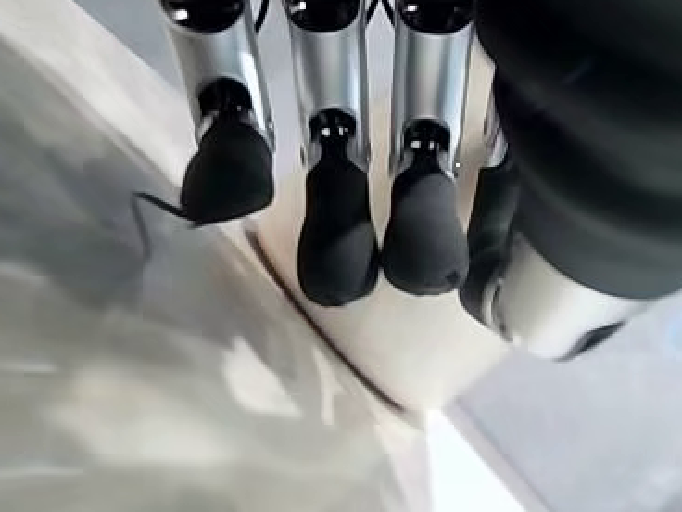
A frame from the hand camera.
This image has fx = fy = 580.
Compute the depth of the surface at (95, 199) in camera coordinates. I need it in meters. 0.12 meters
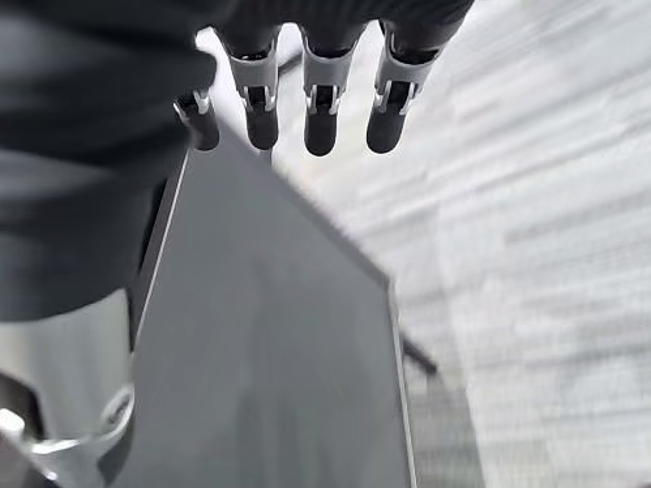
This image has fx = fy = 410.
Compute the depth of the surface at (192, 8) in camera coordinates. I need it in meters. 0.06 meters
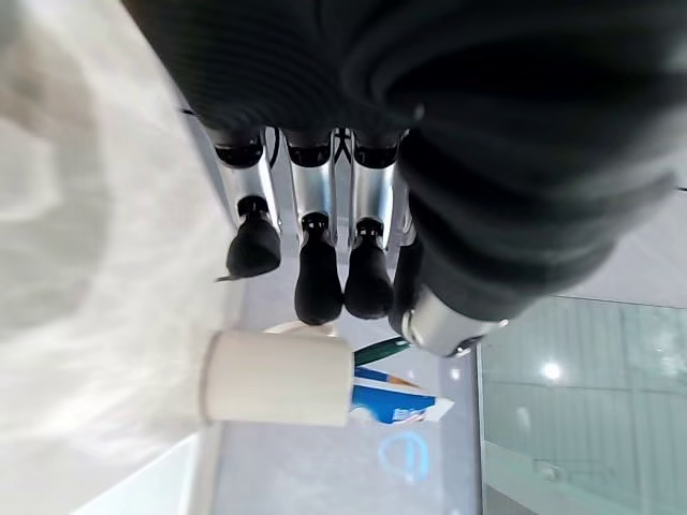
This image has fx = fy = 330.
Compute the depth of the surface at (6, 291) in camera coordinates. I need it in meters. 0.10 meters
